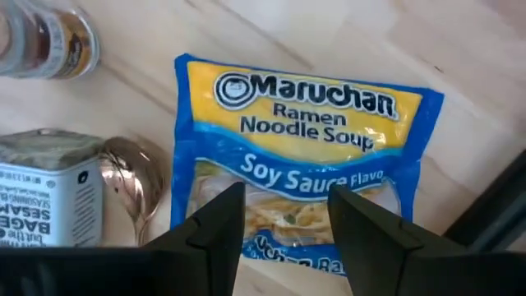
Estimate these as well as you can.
Prompt: If a tool sweeps the spice jar rightward in the camera image, does the spice jar get closer to the blue ramen packet at [297, 172]?
Response: yes

Prompt: Which of the blue ramen packet at [297, 172] or the spice jar would come nearer the other if slid rightward in the camera's view?
Response: the spice jar

Prompt: When a scanner sweeps this picture from top to bottom, does it reach the blue ramen packet at [297, 172] earlier than the spice jar?
Response: no

Prompt: Viewed upside down, would the spice jar look lower in the photo than the blue ramen packet at [297, 172]?
Response: yes

